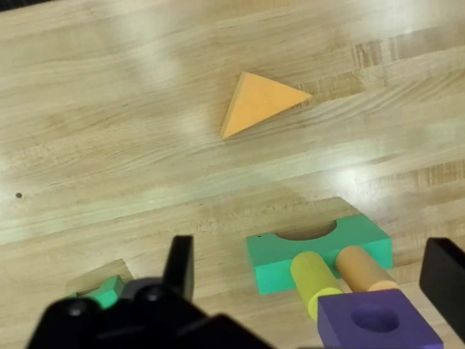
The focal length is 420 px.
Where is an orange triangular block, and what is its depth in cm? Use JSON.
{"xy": [263, 98], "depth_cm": 43.2}
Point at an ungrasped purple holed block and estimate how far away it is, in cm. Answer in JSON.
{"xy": [370, 321], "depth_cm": 35.5}
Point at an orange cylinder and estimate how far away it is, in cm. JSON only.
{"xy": [365, 276], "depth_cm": 40.2}
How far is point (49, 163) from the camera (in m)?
0.469
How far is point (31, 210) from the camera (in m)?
0.485
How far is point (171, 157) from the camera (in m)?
0.482
